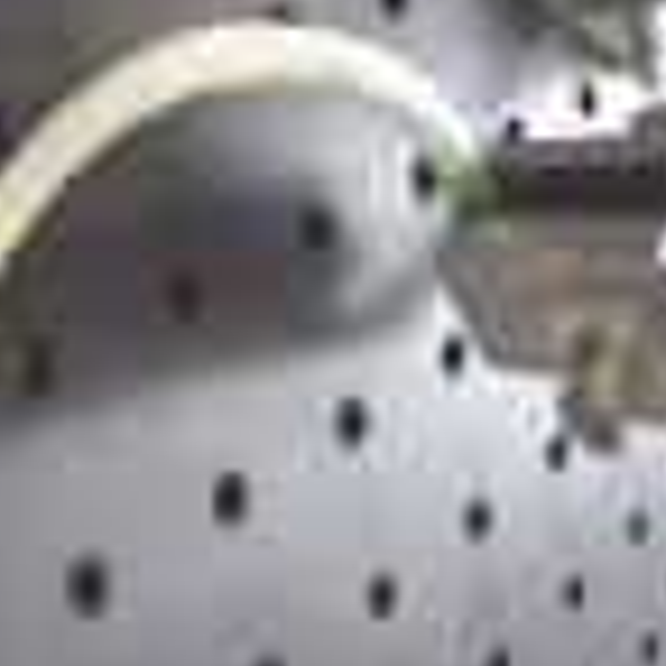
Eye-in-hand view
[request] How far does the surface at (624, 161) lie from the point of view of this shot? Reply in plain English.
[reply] The z-distance from the camera to the surface at (624, 161) is 12.7 cm.
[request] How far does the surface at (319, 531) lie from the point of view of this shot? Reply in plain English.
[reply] The z-distance from the camera to the surface at (319, 531) is 15.6 cm.
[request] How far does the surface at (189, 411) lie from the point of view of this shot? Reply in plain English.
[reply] The z-distance from the camera to the surface at (189, 411) is 14.1 cm.
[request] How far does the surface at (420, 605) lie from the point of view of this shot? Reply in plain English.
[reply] The z-distance from the camera to the surface at (420, 605) is 17.0 cm.
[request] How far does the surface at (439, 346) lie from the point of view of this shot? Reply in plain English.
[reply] The z-distance from the camera to the surface at (439, 346) is 17.9 cm.
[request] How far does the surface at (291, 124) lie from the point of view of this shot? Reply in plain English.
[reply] The z-distance from the camera to the surface at (291, 124) is 15.0 cm.
